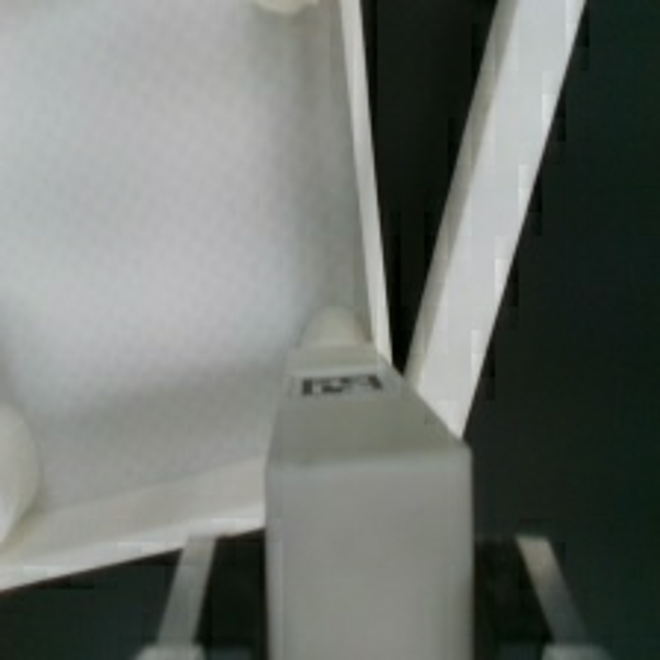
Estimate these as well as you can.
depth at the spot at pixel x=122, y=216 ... 8.1 inches
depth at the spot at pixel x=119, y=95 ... 7.7 inches
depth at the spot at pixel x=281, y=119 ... 7.6 inches
